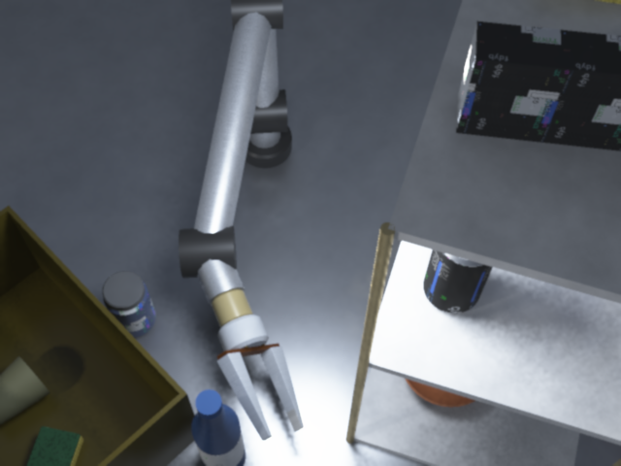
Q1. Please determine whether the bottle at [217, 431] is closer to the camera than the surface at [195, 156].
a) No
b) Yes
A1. b

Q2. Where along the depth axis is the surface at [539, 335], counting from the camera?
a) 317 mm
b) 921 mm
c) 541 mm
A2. b

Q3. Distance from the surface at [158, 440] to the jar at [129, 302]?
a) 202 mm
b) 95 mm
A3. a

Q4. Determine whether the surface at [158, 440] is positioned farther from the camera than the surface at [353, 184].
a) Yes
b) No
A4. b

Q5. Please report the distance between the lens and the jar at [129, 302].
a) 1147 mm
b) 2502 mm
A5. a

